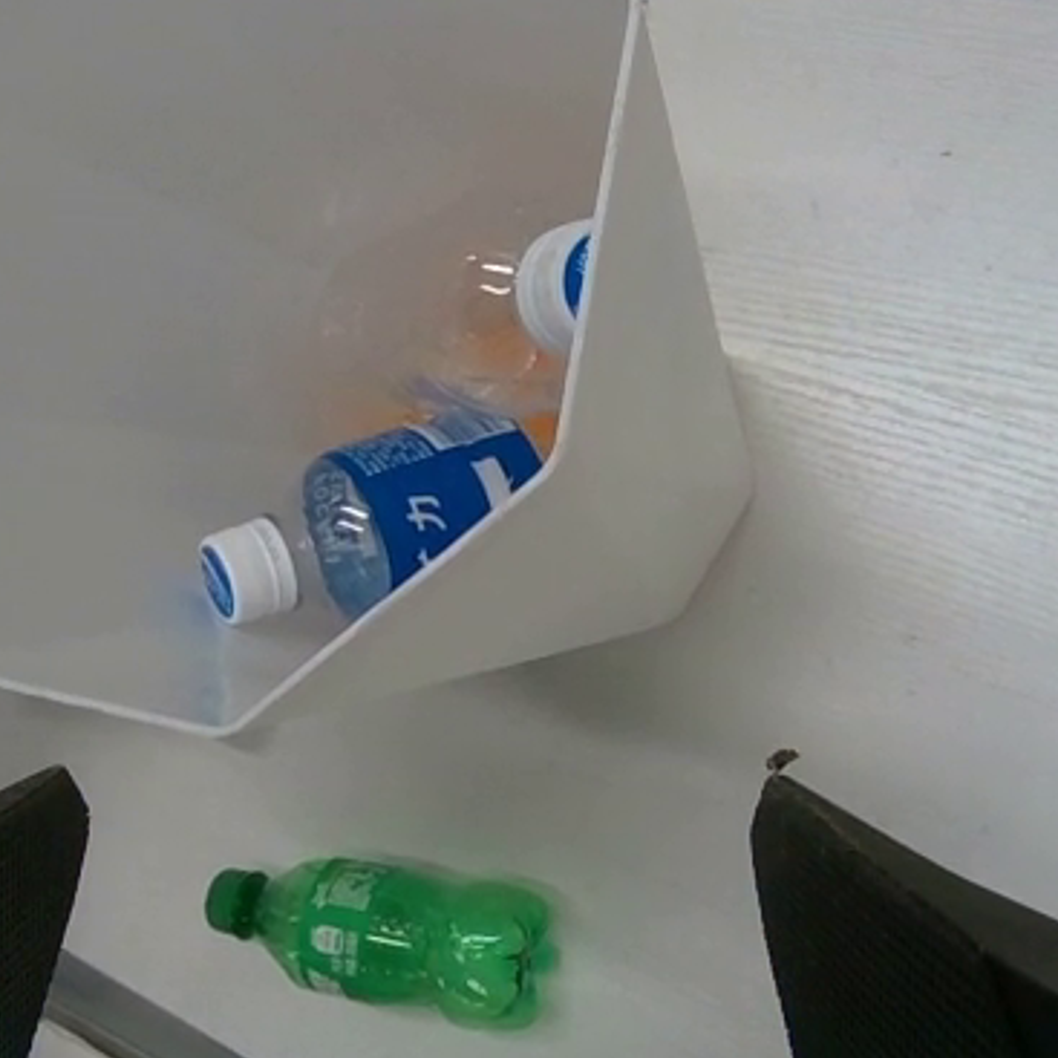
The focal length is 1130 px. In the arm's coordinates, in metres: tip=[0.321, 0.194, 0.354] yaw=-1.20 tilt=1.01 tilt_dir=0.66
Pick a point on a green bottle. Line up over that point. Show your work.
Green bottle: at (361, 929)
Spot straight below the gripper: (800, 757)
Gap right in the image ≈ -0.170 m
Gap up in the image ≈ -0.073 m
Image right, in the arm's axes = (cos(yaw), sin(yaw)) = (cos(-1.20), sin(-1.20)) = (0.362, -0.932)
Image up, in the arm's axes = (-sin(yaw), cos(yaw)) = (0.932, 0.362)
Move = gap right × image right + gap up × image up = -0.170 × (0.362, -0.932) + (-0.073) × (0.932, 0.362) = (-0.130, 0.132) m
Target = tip + move = (0.321, 0.194) + (-0.130, 0.132) = (0.191, 0.326) m
Distance to move = √((-0.130)² + 0.132²) = 0.185 m
Lined up before the move (within 0.02 m)? 0.185 ≥ 0.02, so no
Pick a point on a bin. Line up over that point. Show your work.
Bin: at (119, 165)
Spot straight below the gripper: (800, 757)
Gap right in the image ≈ -0.162 m
Gap up in the image ≈ 0.178 m
Image right, in the arm's axes = (cos(yaw), sin(yaw)) = (cos(-1.20), sin(-1.20)) = (0.362, -0.932)
Image up, in the arm's axes = (-sin(yaw), cos(yaw)) = (0.932, 0.362)
Move = gap right × image right + gap up × image up = -0.162 × (0.362, -0.932) + 0.178 × (0.932, 0.362) = (0.107, 0.215) m
Target = tip + move = (0.321, 0.194) + (0.107, 0.215) = (0.428, 0.409) m
Distance to move = √(0.107² + 0.215²) = 0.240 m
Lined up before the move (within 0.02 m)? 0.240 ≥ 0.02, so no
